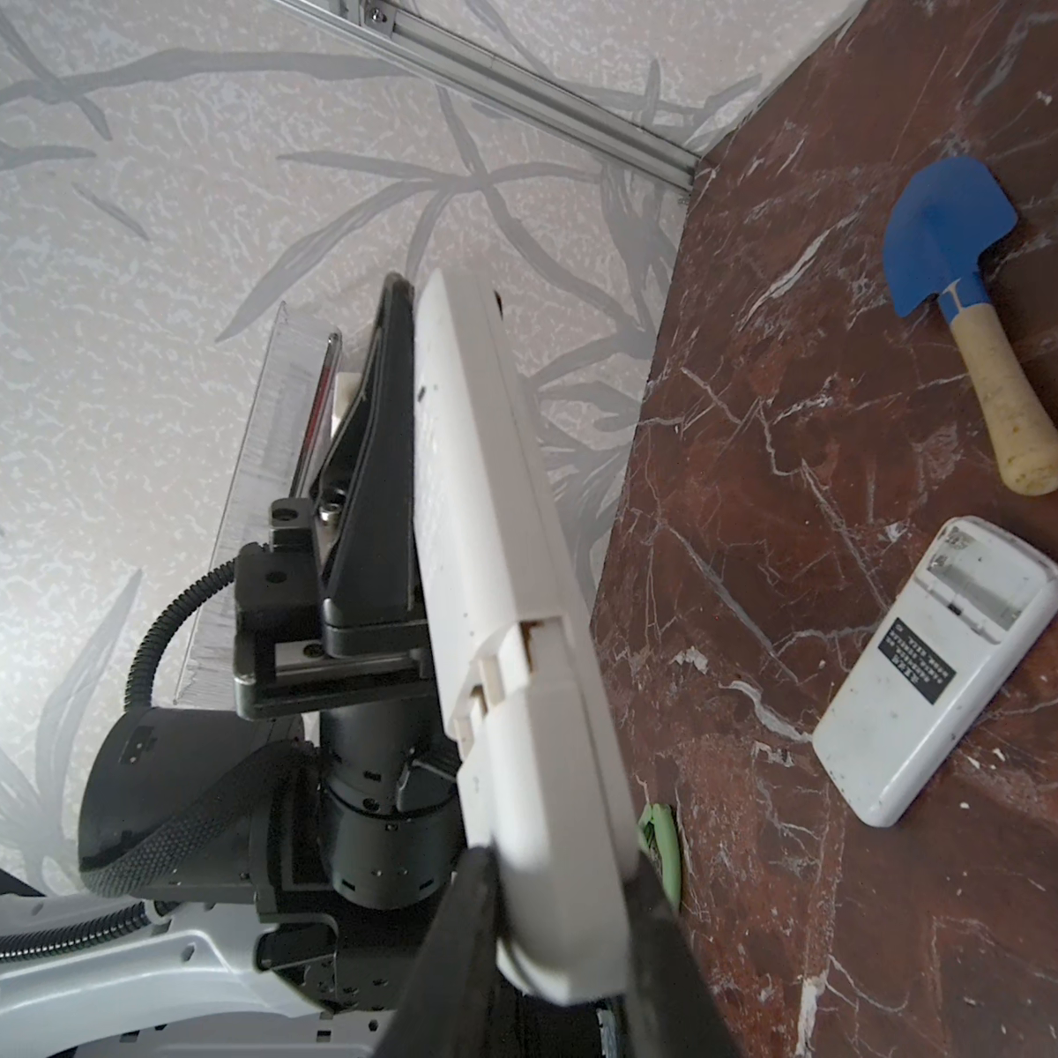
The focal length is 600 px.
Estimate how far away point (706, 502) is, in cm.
49.3
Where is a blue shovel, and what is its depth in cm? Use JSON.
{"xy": [955, 214], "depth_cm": 30.9}
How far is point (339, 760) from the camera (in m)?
0.198
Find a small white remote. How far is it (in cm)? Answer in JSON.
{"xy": [979, 600], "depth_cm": 24.6}
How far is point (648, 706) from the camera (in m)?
0.511
